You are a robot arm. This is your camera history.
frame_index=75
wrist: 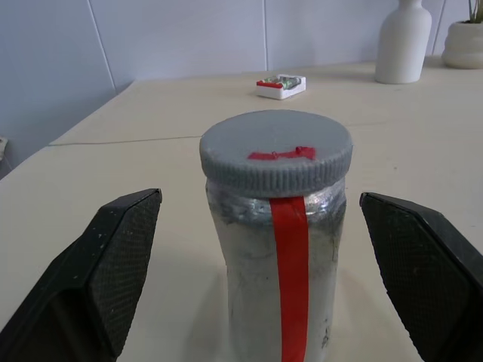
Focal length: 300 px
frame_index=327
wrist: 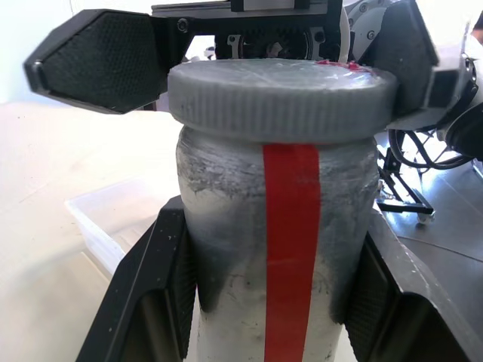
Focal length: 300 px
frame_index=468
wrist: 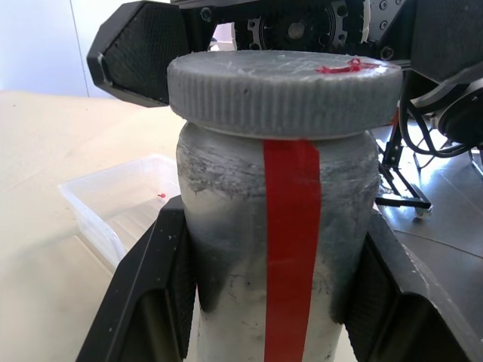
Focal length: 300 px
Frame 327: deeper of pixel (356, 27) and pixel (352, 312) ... pixel (356, 27)
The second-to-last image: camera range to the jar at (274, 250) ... 6.1 centimeters
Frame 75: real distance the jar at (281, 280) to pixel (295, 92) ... 49.4 centimeters
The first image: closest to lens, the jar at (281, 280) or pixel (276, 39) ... the jar at (281, 280)
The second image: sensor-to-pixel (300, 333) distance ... 7.0 centimeters
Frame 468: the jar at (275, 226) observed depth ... 5.8 centimeters
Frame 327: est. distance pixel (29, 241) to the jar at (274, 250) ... 29.3 centimeters
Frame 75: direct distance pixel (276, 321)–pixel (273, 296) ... 1.3 centimeters
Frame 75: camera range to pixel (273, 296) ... 9.1 centimeters
